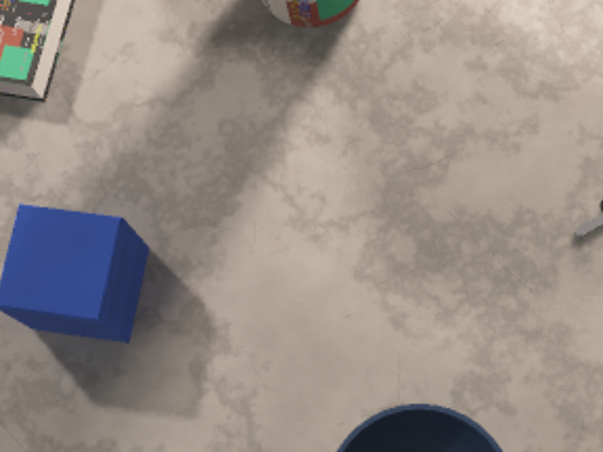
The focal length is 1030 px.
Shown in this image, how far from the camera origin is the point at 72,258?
56.0cm

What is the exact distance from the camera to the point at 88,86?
25.88 inches

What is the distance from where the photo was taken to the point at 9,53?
2.111 ft

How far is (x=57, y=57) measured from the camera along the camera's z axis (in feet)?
2.18

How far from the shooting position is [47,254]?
0.56 meters

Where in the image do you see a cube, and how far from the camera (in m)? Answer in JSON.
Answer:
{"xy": [72, 273], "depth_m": 0.558}

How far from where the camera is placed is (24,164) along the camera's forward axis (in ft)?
2.12
